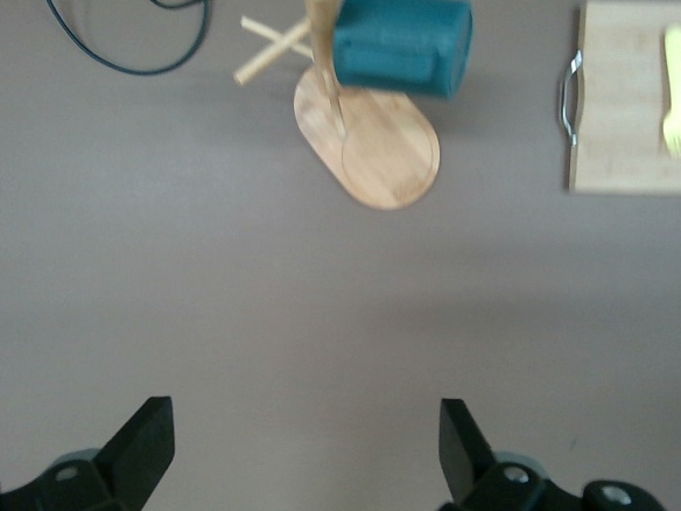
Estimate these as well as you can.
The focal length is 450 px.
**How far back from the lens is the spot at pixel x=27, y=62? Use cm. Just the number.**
58.4

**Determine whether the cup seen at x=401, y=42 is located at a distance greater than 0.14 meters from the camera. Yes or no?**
Yes

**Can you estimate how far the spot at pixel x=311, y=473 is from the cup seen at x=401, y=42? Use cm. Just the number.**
57.1

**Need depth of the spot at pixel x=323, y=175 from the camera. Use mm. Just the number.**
605

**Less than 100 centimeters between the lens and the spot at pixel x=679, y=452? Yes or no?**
Yes

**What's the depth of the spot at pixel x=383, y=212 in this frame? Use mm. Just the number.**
611

